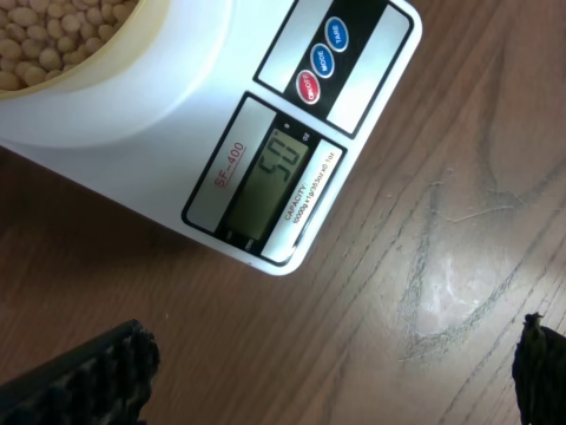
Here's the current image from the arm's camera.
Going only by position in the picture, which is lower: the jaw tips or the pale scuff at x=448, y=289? The jaw tips are lower in the picture.
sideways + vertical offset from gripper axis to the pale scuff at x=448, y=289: Move 64 mm right and 65 mm down.
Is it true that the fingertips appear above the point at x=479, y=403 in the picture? Yes.
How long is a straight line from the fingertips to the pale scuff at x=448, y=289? It's 142 mm.
